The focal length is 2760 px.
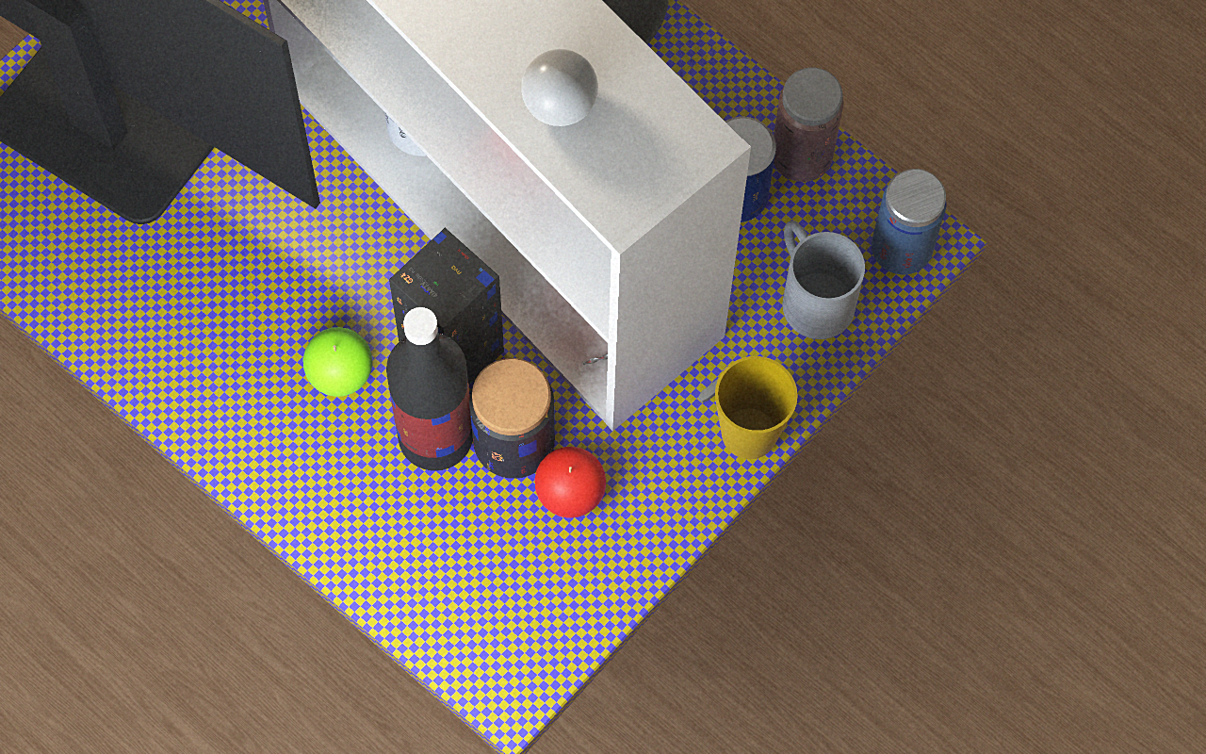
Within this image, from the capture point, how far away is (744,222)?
286.7 centimetres

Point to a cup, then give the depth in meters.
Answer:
(754, 404), 2.781 meters

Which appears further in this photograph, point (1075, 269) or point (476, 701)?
point (1075, 269)

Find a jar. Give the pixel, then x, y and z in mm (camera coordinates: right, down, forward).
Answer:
(807, 123), at (205, -253, 2757)

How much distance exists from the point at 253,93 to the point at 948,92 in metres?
1.441

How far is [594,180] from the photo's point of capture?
2.392m

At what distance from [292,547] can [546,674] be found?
28.4 cm

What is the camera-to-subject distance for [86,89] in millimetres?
2758

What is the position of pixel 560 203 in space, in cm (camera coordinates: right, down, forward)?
(-4.1, -16.5, 262.2)

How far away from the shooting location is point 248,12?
294.9 cm

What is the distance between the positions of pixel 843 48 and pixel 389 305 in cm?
116.2

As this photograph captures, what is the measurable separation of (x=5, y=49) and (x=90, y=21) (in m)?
1.155

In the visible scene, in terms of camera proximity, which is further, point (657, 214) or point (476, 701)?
point (476, 701)

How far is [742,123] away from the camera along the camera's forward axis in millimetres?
2772

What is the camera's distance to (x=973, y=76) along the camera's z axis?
3.768 metres

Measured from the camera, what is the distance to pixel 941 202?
273.2 cm

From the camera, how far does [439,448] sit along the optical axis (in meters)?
2.704

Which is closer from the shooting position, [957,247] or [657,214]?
[657,214]

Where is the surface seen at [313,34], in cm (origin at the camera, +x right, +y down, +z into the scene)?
(-28.2, -33.4, 268.6)
